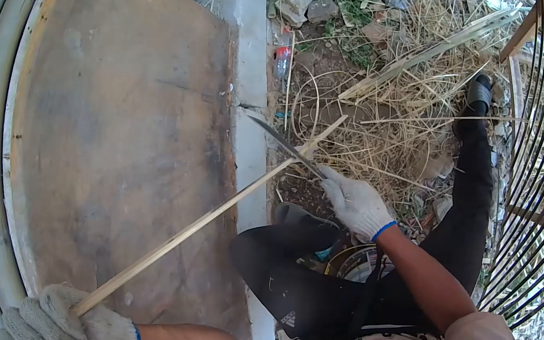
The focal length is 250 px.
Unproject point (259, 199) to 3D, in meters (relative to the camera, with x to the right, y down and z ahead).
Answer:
(-0.046, 0.105, 0.879)

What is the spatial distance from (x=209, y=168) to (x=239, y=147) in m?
0.143

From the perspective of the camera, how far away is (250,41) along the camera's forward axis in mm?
814

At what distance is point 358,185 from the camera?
17.02 inches

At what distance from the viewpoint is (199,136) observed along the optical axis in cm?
63.4

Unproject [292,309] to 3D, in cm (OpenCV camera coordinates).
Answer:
(3.9, 30.1, 47.5)

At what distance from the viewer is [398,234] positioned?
37.1 cm

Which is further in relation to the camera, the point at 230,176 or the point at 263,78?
the point at 263,78

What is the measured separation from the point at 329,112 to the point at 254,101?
273 mm

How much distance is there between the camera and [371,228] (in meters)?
0.400

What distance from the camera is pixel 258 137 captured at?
866 mm

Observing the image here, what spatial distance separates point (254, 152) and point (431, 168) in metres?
0.609

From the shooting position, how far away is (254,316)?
77.1 centimetres

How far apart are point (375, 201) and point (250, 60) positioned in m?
0.659

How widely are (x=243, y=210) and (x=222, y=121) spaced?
0.285 metres

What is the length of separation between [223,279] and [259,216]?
27.6 centimetres

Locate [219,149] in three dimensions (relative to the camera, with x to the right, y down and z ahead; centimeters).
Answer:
(-15.1, -5.8, 70.6)

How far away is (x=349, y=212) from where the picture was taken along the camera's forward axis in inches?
16.48

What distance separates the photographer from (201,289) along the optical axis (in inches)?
23.05
